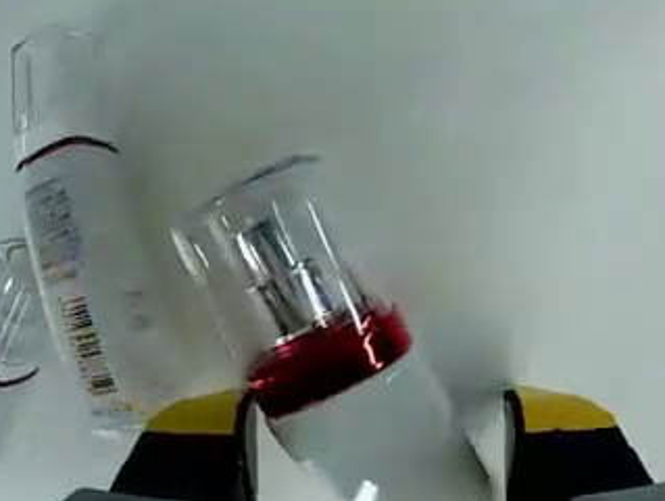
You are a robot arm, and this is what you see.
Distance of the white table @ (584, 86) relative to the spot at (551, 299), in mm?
About 70 millimetres

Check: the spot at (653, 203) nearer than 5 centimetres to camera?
No

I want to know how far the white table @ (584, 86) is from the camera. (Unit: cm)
About 11.8 centimetres

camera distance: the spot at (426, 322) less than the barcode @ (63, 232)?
No

